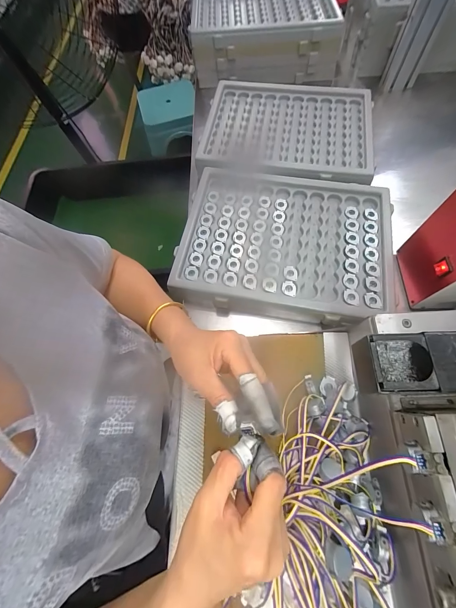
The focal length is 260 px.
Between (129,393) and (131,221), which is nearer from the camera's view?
(129,393)

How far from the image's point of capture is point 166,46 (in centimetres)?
121.2

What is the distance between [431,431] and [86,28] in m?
2.265

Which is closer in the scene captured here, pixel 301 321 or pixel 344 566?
pixel 344 566

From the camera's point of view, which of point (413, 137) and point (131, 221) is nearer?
point (413, 137)

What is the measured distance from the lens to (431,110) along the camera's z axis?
71.9 centimetres

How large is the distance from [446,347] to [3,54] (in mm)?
1223

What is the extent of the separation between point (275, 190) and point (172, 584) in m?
0.559

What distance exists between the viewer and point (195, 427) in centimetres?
42.0

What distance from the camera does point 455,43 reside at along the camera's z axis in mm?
581

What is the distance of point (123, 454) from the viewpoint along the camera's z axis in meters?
0.242

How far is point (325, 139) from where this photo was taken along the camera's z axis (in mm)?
564

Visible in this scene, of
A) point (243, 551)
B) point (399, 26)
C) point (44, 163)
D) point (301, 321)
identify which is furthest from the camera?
point (44, 163)

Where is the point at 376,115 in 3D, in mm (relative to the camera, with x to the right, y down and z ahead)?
(452, -575, 694)

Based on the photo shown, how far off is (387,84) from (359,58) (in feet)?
0.400

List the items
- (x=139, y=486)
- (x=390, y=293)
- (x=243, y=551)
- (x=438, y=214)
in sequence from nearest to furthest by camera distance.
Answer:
1. (x=243, y=551)
2. (x=139, y=486)
3. (x=438, y=214)
4. (x=390, y=293)

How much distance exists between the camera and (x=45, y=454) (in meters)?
0.202

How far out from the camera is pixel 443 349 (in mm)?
241

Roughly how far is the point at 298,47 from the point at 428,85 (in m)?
0.422

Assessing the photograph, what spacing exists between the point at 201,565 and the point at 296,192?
1.801 feet

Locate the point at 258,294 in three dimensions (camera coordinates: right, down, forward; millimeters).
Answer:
(56, -21, 454)

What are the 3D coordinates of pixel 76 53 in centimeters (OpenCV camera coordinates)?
(-41.3, -69.1, 66.9)

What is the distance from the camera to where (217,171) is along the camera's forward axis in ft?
1.818
